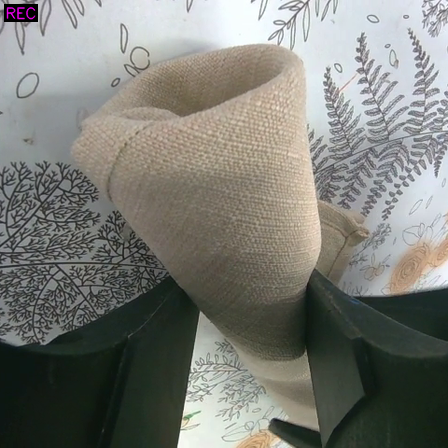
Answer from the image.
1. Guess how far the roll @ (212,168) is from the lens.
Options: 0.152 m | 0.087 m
0.087 m
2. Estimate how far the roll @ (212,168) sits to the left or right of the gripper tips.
0.008 m to the left
